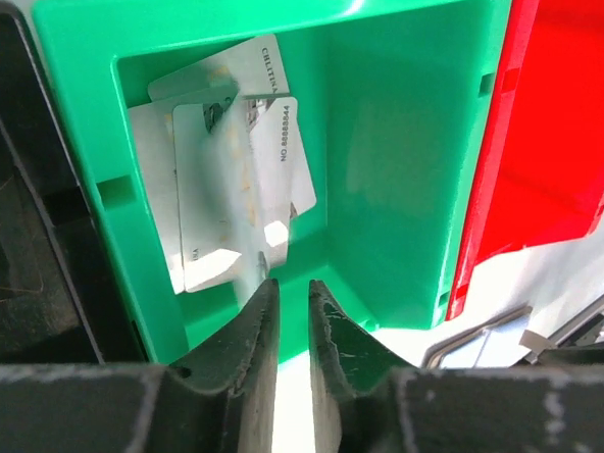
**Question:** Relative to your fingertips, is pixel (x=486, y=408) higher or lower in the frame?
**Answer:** lower

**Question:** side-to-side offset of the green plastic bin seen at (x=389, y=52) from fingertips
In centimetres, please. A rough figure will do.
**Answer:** 3 centimeters right

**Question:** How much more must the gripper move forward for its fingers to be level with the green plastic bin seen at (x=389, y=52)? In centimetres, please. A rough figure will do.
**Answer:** 7 centimeters

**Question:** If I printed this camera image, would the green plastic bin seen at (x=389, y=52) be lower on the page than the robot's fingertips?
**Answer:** no

